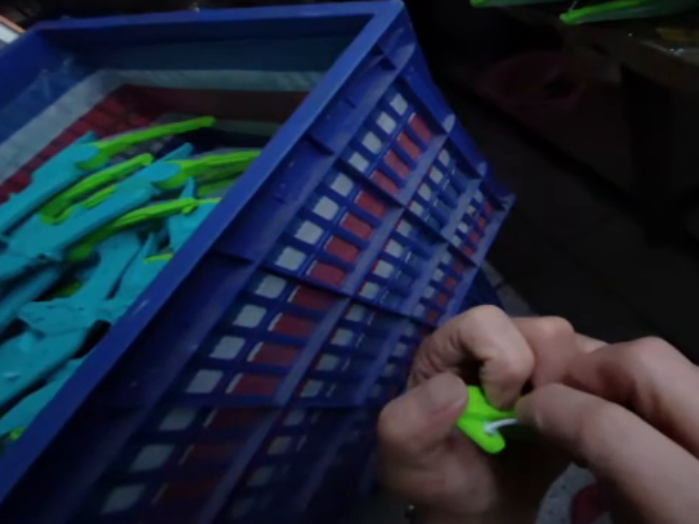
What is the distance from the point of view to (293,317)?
1.457 feet

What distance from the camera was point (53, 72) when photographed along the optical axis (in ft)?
2.569

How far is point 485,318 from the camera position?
0.593 feet

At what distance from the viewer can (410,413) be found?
0.176 meters

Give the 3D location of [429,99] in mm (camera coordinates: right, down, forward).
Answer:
(78, -213, 460)

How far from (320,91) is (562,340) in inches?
11.54

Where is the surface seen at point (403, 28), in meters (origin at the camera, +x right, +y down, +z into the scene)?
(0.041, -0.259, 0.380)

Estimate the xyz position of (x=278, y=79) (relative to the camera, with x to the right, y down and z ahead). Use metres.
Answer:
(-0.083, -0.287, 0.585)

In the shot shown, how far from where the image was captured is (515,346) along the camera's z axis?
0.173 m

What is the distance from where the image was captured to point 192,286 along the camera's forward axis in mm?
373

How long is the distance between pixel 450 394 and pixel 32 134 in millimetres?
841

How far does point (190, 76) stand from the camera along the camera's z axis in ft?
2.269

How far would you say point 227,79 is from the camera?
659 millimetres

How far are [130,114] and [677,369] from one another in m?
0.924

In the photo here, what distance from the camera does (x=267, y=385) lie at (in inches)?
17.61
